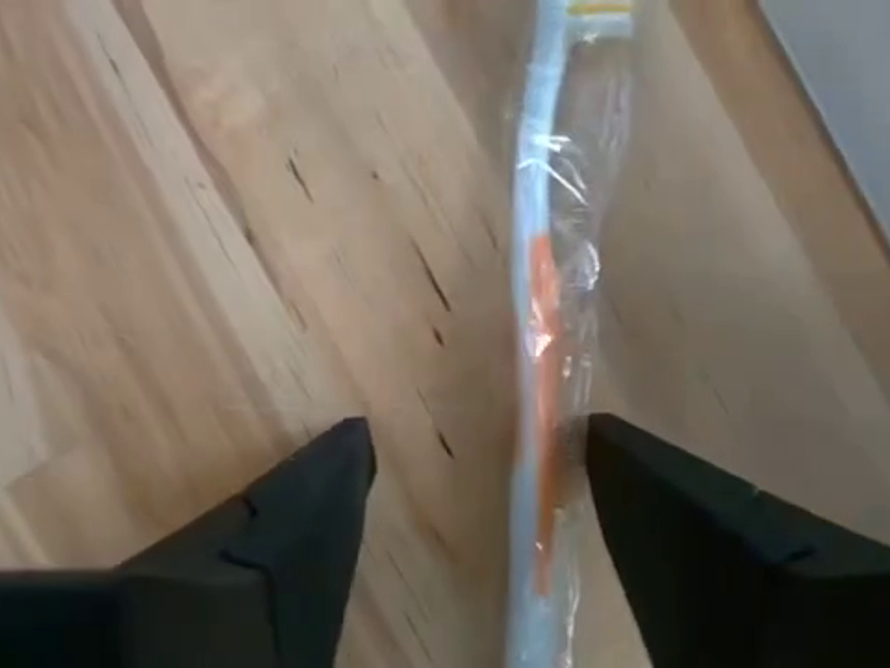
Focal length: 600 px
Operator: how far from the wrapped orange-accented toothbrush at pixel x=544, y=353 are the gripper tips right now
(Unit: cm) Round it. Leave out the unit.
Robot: 2
